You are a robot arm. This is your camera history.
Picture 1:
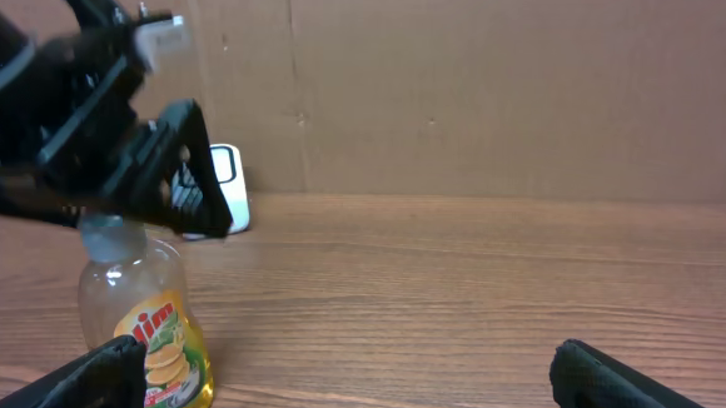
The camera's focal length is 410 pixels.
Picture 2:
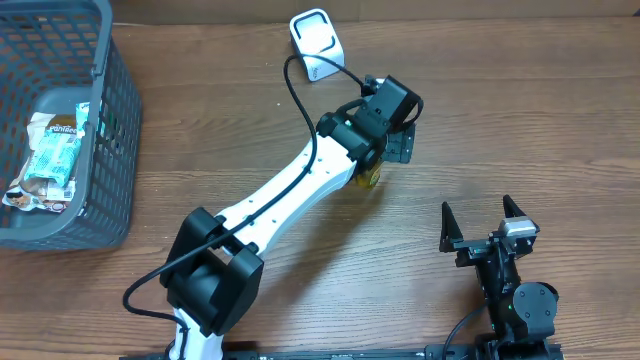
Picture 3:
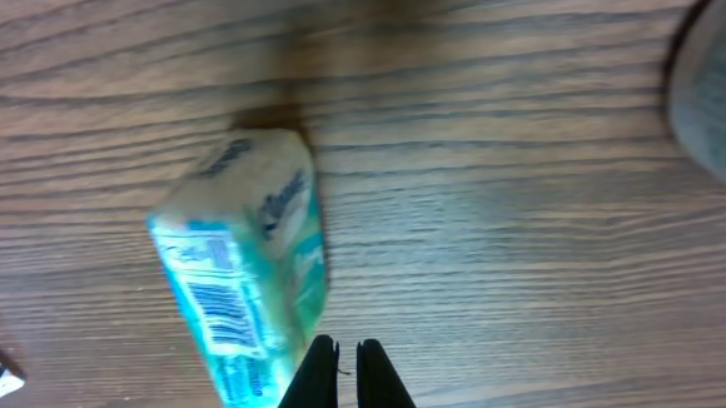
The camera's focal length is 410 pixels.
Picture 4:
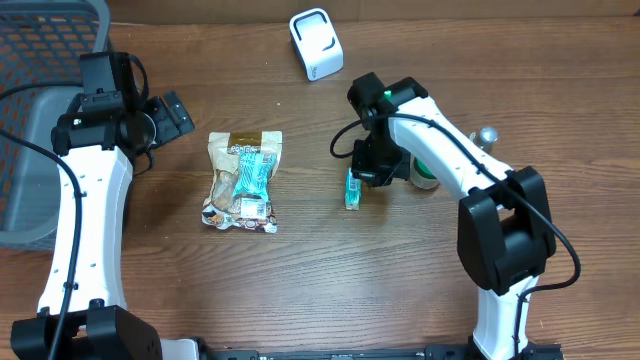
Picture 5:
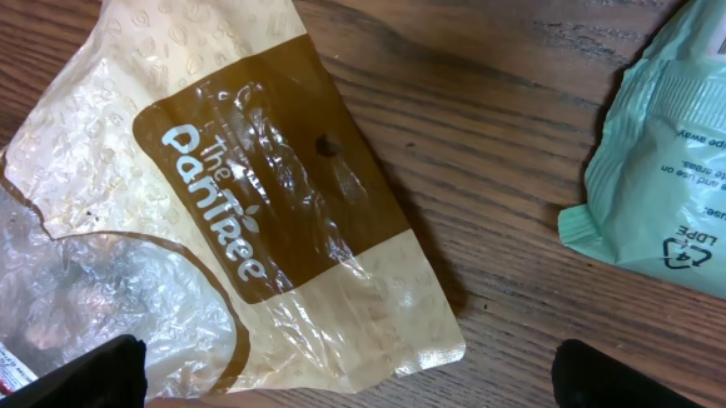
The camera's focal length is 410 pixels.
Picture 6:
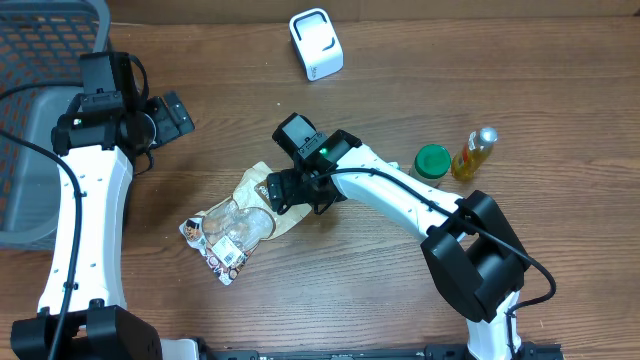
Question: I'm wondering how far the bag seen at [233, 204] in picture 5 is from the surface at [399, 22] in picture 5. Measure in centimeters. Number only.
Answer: 7.4

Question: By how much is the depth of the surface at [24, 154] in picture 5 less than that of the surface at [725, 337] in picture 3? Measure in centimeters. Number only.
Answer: 3.8

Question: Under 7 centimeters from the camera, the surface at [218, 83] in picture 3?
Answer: no

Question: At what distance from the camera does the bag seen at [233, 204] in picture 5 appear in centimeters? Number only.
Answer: 12.6

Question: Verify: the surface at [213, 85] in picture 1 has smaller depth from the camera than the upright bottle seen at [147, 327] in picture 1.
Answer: no

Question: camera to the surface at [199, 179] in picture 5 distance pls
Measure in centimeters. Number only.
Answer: 12.6

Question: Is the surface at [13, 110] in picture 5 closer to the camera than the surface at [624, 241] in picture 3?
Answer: no

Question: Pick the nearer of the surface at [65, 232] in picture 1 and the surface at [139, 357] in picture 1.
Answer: surface at [139, 357] in picture 1

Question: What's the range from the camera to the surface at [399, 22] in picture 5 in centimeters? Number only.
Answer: 11.9

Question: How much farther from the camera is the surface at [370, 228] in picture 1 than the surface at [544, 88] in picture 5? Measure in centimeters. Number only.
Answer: 42.6

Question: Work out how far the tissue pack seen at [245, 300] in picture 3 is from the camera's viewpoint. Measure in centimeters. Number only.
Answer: 9.8

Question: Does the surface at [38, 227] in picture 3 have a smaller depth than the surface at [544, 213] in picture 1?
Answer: yes

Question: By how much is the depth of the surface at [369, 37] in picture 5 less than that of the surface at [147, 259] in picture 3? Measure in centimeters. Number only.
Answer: 3.8

